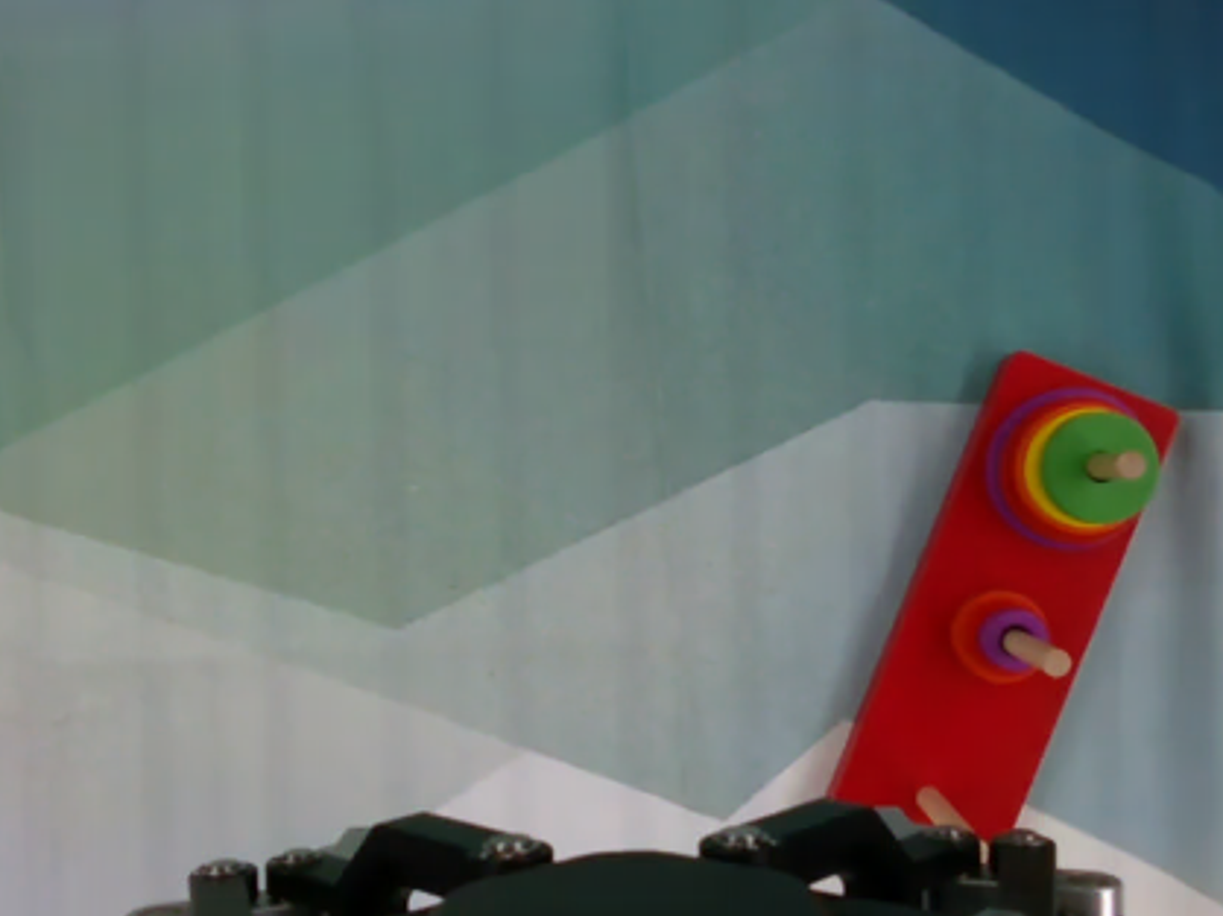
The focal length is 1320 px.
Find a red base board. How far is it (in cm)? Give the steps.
Pixel: (952, 733)
Endpoints: (917, 568), (1090, 639)
Apparent size = sqrt((1090 - 917)^2 + (639 - 568)^2) = 187 px
Real size: about 6.1 cm
Distance from the camera = focal length * real size / apparent size = 1320 * 6.1 / 187 = 43.1 cm
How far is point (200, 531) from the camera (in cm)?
44.3
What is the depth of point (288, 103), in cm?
44.1
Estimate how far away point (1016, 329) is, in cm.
44.6
